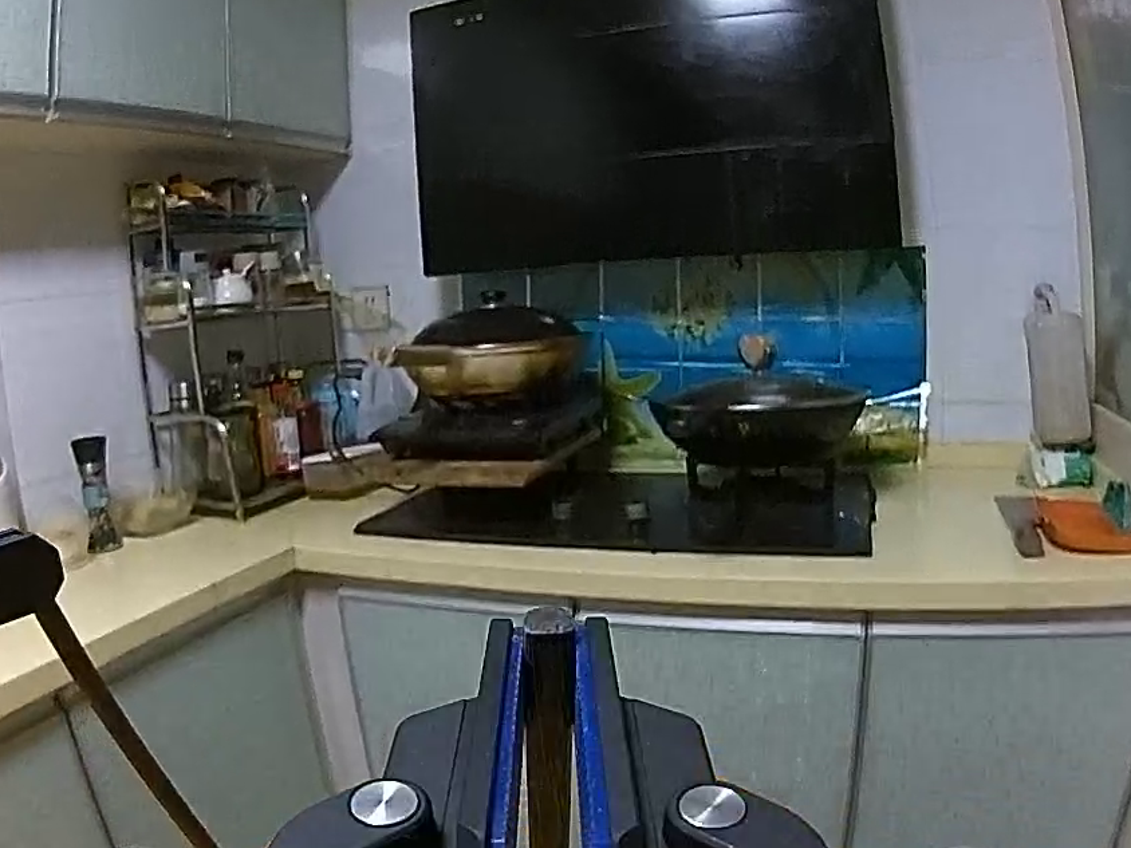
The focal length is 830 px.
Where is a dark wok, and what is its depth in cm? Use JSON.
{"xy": [759, 417], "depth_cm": 102.7}
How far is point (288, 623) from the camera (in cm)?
116.6
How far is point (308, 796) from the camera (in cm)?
118.6
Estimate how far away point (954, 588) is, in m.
0.828
